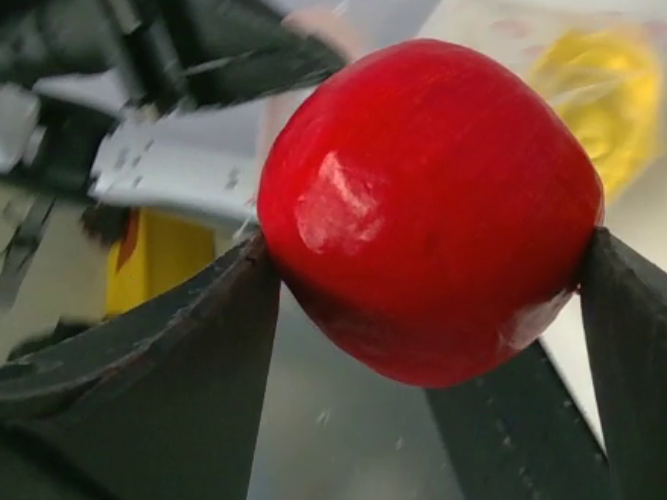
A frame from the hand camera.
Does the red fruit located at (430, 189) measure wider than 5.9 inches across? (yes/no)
No.

